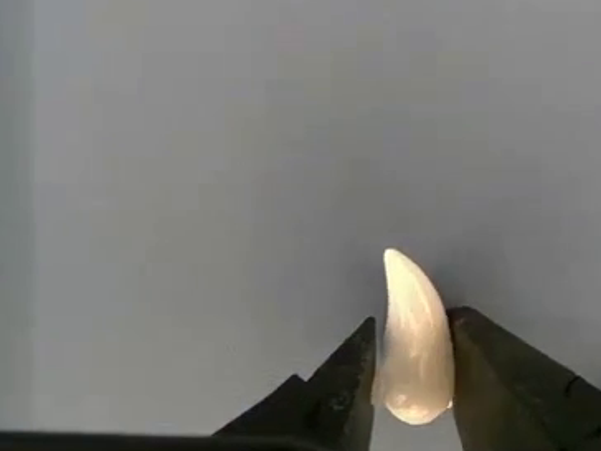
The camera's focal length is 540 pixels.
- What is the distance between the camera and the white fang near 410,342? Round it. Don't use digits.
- nine centimetres
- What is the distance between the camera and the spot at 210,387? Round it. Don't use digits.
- eleven centimetres
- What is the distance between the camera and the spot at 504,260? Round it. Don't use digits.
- nine centimetres
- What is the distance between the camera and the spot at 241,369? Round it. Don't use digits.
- eleven centimetres
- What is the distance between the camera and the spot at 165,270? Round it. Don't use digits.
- eleven centimetres
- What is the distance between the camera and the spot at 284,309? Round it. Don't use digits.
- ten centimetres
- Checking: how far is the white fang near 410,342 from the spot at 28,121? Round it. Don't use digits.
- eight centimetres
